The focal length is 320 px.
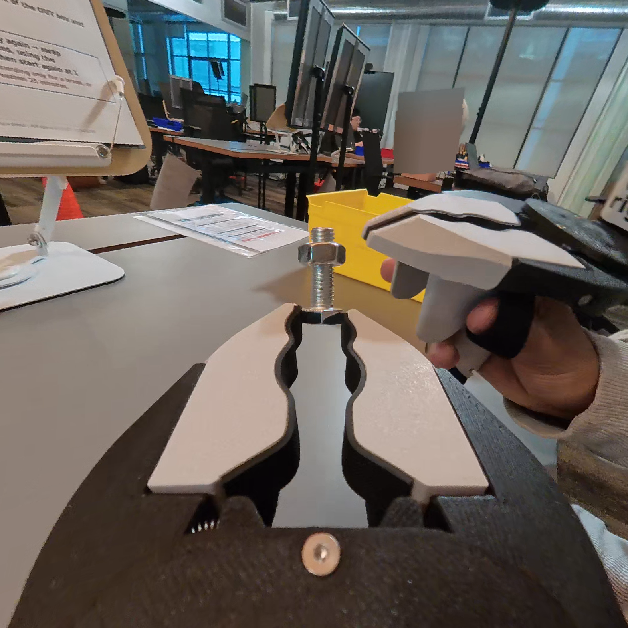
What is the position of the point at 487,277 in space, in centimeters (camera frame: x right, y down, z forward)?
(6.9, -1.4, 12.7)

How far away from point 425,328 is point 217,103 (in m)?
4.048

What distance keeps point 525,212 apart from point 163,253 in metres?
0.476

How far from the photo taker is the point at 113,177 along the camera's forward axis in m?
4.623

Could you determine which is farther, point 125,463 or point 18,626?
point 125,463

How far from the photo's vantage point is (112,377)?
261mm

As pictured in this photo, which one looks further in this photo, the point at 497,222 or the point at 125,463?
the point at 497,222

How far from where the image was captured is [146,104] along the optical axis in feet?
16.073

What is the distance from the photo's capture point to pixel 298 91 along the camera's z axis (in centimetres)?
103.6

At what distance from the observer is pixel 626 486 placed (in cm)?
106.4

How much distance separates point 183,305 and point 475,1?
6.906 meters

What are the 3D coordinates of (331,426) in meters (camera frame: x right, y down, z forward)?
(0.014, 0.087, 0.239)

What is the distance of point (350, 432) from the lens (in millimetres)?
72

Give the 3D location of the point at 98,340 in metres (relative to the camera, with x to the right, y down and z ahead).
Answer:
(-0.195, 0.026, 0.301)

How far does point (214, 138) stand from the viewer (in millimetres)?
3534

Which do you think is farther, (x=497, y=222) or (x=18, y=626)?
(x=497, y=222)

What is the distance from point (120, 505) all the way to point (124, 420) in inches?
7.68

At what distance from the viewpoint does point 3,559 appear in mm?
148

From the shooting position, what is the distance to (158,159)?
4630 millimetres

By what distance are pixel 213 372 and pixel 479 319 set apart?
119mm

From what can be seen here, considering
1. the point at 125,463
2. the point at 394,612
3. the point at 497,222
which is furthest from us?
the point at 497,222

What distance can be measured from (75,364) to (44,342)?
1.87 inches

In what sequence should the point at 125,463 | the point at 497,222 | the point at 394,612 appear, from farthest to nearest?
1. the point at 497,222
2. the point at 125,463
3. the point at 394,612
